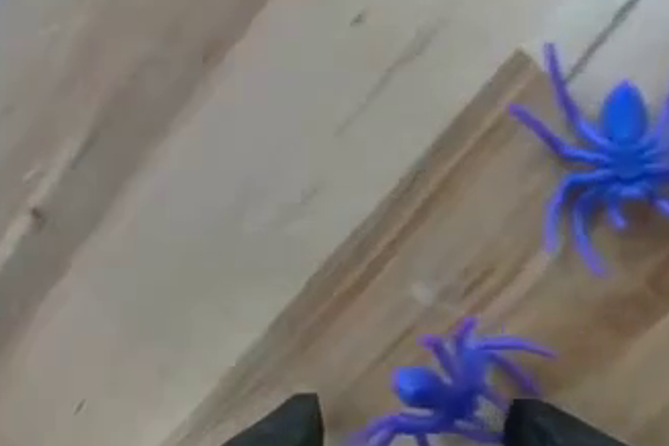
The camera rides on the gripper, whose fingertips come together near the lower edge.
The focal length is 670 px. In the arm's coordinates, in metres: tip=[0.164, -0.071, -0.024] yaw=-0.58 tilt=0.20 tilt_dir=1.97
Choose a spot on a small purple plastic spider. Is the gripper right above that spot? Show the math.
Small purple plastic spider: at (438, 391)
Spot straight below the gripper: (431, 430)
Gap right in the image ≈ 0.002 m
Gap up in the image ≈ 0.008 m
Image right, in the arm's axes = (cos(yaw), sin(yaw)) = (cos(-0.58), sin(-0.58)) = (0.836, -0.548)
Image up, in the arm's axes = (-sin(yaw), cos(yaw)) = (0.548, 0.836)
Move = gap right * image right + gap up * image up = 0.002 * (0.836, -0.548) + 0.008 * (0.548, 0.836) = (0.006, 0.006) m
New position = tip + move = (0.164, -0.071) + (0.006, 0.006) = (0.170, -0.065) m
Length of the move = sqrt(0.006^2 + 0.006^2) = 0.008 m
Lined up (within 0.02 m)? 0.008 < 0.02, so yes
